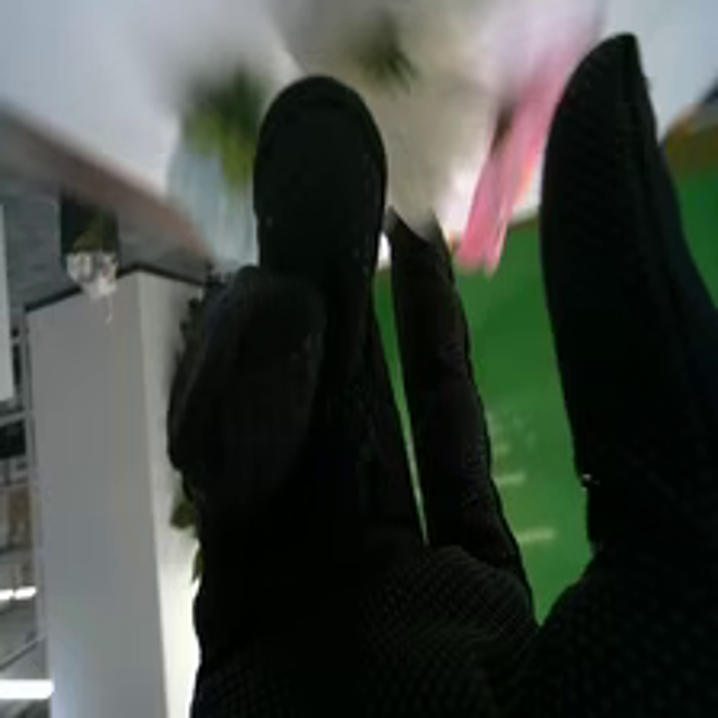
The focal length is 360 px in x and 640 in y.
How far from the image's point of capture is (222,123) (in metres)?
0.134

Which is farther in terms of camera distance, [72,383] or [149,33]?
[72,383]

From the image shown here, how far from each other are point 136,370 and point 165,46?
2962 mm

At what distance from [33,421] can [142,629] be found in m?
1.268

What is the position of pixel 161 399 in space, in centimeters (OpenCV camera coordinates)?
(-150.7, 18.0, 270.4)

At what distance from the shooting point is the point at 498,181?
0.192 meters

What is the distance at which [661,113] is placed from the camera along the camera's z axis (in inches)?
8.72

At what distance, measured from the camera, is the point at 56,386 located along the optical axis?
2.718 m

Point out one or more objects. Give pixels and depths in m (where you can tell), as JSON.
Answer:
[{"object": "blurred white flower", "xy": [421, 113]}, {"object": "pink flower", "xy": [508, 168], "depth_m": 0.188}]

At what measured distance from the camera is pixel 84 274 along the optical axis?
5.422 feet

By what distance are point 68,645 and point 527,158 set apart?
140.62 inches

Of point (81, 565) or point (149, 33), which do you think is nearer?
point (149, 33)

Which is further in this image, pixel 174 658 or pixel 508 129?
pixel 174 658

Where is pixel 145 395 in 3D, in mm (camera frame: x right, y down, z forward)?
(-1563, 160, 2595)

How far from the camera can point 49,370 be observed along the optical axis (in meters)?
2.730

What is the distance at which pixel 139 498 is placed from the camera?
2.592 m

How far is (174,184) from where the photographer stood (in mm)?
131

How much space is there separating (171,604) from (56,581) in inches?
35.52
